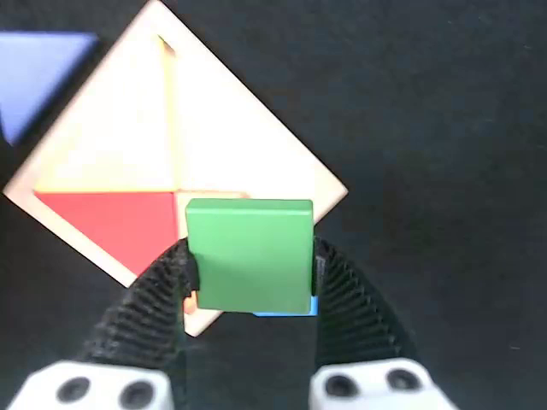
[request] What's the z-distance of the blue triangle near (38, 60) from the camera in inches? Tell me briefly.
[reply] 6.9 inches from the camera.
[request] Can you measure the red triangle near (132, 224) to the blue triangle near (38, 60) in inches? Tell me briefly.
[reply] About 3.4 inches apart.
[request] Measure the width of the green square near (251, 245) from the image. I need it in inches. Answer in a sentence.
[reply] I'd say 1.4 inches.
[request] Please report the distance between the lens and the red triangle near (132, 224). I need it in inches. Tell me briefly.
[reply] Roughly 8.1 inches.
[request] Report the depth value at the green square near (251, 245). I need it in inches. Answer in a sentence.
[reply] The depth is 4.6 inches.
